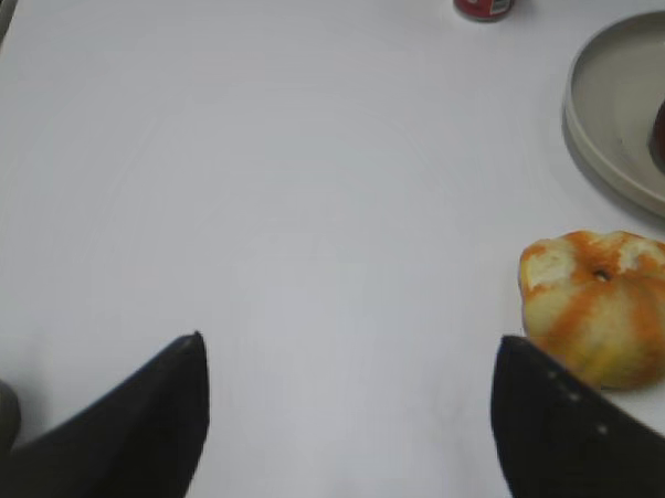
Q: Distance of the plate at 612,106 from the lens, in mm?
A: The depth is 434 millimeters.
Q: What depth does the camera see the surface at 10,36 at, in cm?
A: It's about 54.6 centimeters away.
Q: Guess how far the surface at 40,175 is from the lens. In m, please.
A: Estimated at 0.451 meters.
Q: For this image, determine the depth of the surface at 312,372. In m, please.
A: I'd estimate 0.351 meters.
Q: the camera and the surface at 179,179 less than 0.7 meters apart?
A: yes
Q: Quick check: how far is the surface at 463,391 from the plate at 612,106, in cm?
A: 26.6 centimeters
